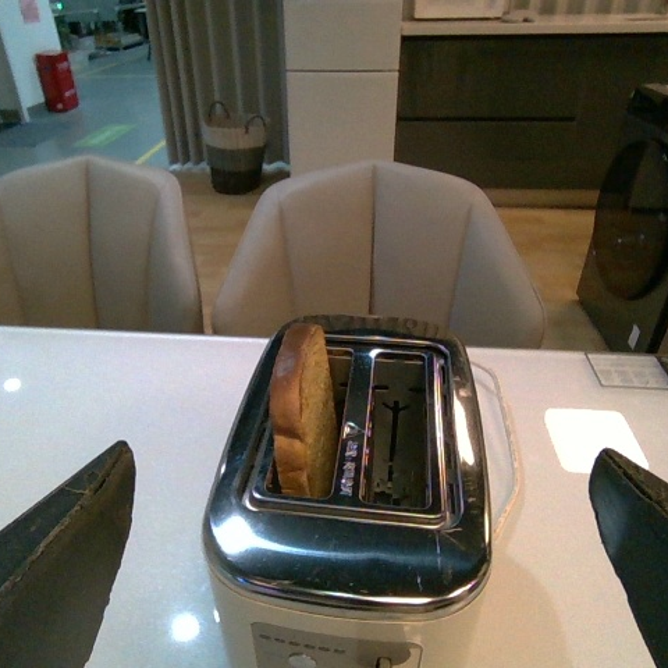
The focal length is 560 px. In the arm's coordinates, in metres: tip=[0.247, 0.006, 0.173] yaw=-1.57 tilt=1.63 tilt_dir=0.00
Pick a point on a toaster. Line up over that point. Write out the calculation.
Toaster: at (363, 576)
Going straight down, the gripper lands: below the image
Error right in the image ≈ 0.010 m
Error up in the image ≈ 0.099 m
Image right, in the arm's axes = (cos(yaw), sin(yaw)) = (cos(-1.57), sin(-1.57)) = (0.001, -1.000)
Image up, in the arm's axes = (-sin(yaw), cos(yaw)) = (1.000, 0.001)
Move = error right × image right + error up × image up = 0.010 × (0.001, -1.000) + 0.099 × (1.000, 0.001) = (0.099, -0.010) m
Target = tip + move = (0.247, 0.006) + (0.099, -0.010) = (0.346, -0.004) m
Length of the move = √(0.099² + (-0.010)²) = 0.100 m
Lined up to begin with (within 0.02 m)? 0.100 ≥ 0.02, so no
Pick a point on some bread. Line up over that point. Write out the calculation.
Bread: at (302, 397)
Going straight down, the gripper lands: below the image
Error right in the image ≈ -0.019 m
Error up in the image ≈ 0.195 m
Image right, in the arm's axes = (cos(yaw), sin(yaw)) = (cos(-1.57), sin(-1.57)) = (0.001, -1.000)
Image up, in the arm's axes = (-sin(yaw), cos(yaw)) = (1.000, 0.001)
Move = error right × image right + error up × image up = -0.019 × (0.001, -1.000) + 0.195 × (1.000, 0.001) = (0.195, 0.019) m
Target = tip + move = (0.247, 0.006) + (0.195, 0.019) = (0.442, 0.025) m
Length of the move = √(0.195² + 0.019²) = 0.196 m
Lined up to begin with (within 0.02 m)? 0.196 ≥ 0.02, so no
